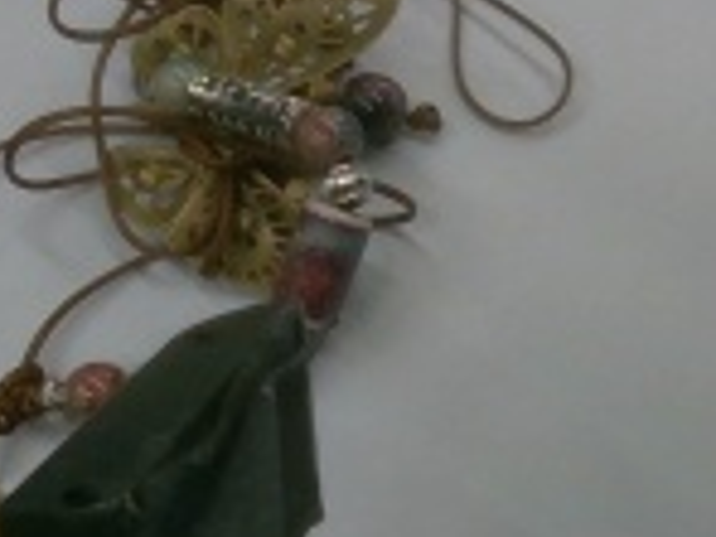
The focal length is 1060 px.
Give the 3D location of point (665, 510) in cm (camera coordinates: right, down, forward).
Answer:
(3.7, 3.0, 12.4)

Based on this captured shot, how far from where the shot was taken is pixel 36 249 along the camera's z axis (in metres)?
0.162

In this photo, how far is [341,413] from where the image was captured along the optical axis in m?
0.139

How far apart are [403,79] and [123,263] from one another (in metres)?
0.051

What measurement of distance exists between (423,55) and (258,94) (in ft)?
0.131

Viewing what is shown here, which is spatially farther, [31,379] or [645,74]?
[645,74]

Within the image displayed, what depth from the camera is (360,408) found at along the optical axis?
13.9cm

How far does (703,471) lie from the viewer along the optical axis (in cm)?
12.5

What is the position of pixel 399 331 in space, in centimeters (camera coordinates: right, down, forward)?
(0.6, 0.9, 14.5)

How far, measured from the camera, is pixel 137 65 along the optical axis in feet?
0.530

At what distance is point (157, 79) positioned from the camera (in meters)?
0.150

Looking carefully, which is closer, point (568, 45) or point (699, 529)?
point (699, 529)

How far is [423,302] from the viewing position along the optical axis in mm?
147

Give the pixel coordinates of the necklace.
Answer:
(249, 118)

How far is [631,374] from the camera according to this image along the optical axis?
135 millimetres

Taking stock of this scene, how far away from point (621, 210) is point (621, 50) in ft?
0.106

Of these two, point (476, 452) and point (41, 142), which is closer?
point (476, 452)

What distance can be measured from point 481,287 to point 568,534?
0.124ft
